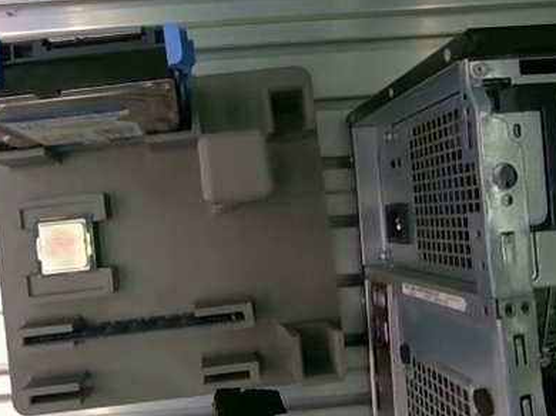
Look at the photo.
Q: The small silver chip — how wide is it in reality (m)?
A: 0.036 m
